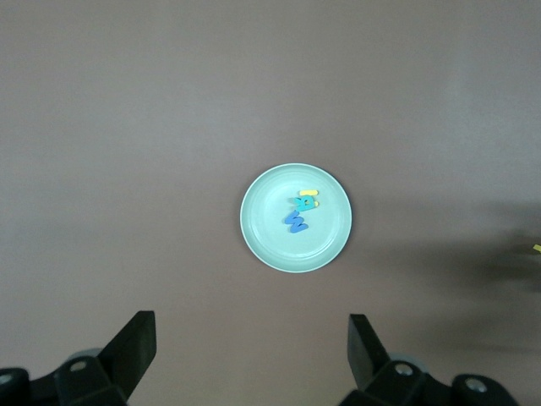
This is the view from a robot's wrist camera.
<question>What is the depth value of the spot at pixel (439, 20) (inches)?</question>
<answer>21.4 inches.</answer>
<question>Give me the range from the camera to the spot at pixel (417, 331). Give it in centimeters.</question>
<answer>Somewhere near 61.8 centimeters.</answer>
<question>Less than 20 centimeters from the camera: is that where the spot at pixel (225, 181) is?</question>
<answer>no</answer>
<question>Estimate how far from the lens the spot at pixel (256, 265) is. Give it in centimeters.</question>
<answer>Maybe 63.4 centimeters.</answer>
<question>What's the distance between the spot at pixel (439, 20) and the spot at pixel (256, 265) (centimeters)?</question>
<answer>About 53.3 centimeters apart.</answer>
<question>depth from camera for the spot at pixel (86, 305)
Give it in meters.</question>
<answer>About 0.684 meters from the camera.</answer>
